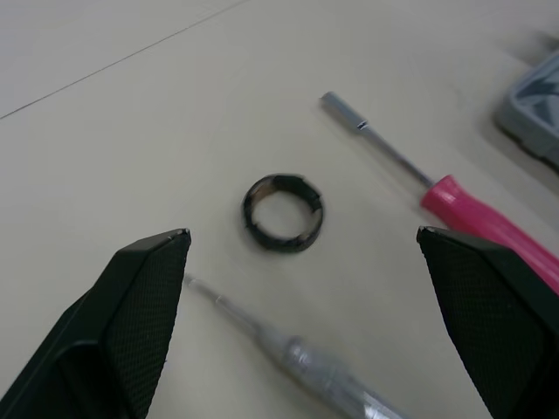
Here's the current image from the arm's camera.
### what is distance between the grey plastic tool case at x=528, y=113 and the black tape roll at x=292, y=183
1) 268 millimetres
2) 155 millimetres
2) 155 millimetres

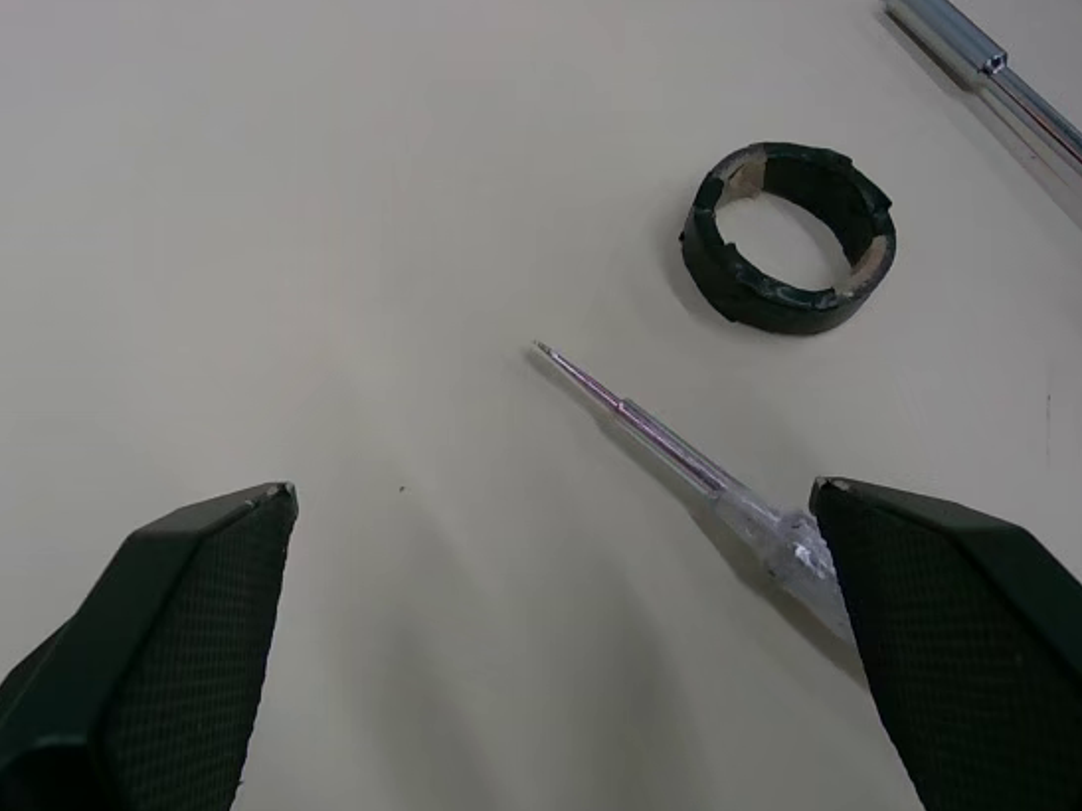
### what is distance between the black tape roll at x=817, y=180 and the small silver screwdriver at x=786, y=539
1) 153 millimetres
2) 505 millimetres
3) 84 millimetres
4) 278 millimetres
3) 84 millimetres

